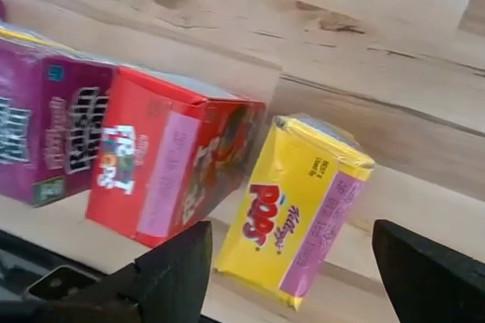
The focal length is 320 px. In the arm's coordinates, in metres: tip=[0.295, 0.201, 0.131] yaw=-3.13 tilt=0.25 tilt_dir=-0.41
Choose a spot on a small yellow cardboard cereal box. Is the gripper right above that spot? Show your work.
Small yellow cardboard cereal box: at (313, 168)
Spot straight below the gripper: (303, 214)
Error right in the picture ≈ 0.003 m
Error up in the picture ≈ 0.019 m
Picture right, in the arm's axes = (cos(yaw), sin(yaw)) = (cos(-3.13), sin(-3.13)) = (-1.000, -0.012)
Picture up, in the arm's axes = (-sin(yaw), cos(yaw)) = (0.012, -1.000)
Move = error right · picture right + error up · picture up = 0.003 · (-1.000, -0.012) + 0.019 · (0.012, -1.000) = (-0.003, -0.019) m
Target = tip + move = (0.295, 0.201) + (-0.003, -0.019) = (0.292, 0.182) m
Length of the move = √((-0.003)² + (-0.019)²) = 0.019 m
Lined up (within 0.02 m)? 0.019 < 0.02, so yes
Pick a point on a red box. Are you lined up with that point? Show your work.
Red box: at (179, 127)
Spot straight below the gripper: (303, 214)
Error right in the picture ≈ -0.050 m
Error up in the picture ≈ 0.034 m
Picture right, in the arm's axes = (cos(yaw), sin(yaw)) = (cos(-3.13), sin(-3.13)) = (-1.000, -0.012)
Picture up, in the arm's axes = (-sin(yaw), cos(yaw)) = (0.012, -1.000)
Move = error right · picture right + error up · picture up = -0.050 · (-1.000, -0.012) + 0.034 · (0.012, -1.000) = (0.050, -0.033) m
Target = tip + move = (0.295, 0.201) + (0.050, -0.033) = (0.345, 0.168) m
Length of the move = √(0.050² + (-0.033)²) = 0.060 m
Lined up (within 0.02 m)? 0.060 ≥ 0.02, so no
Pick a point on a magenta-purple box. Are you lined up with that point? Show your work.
Magenta-purple box: at (35, 87)
Spot straight below the gripper: (303, 214)
Error right in the picture ≈ -0.116 m
Error up in the picture ≈ 0.049 m
Picture right, in the arm's axes = (cos(yaw), sin(yaw)) = (cos(-3.13), sin(-3.13)) = (-1.000, -0.012)
Picture up, in the arm's axes = (-sin(yaw), cos(yaw)) = (0.012, -1.000)
Move = error right · picture right + error up · picture up = -0.116 · (-1.000, -0.012) + 0.049 · (0.012, -1.000) = (0.117, -0.048) m
Target = tip + move = (0.295, 0.201) + (0.117, -0.048) = (0.412, 0.153) m
Length of the move = √(0.117² + (-0.048)²) = 0.126 m
Lined up (within 0.02 m)? 0.126 ≥ 0.02, so no
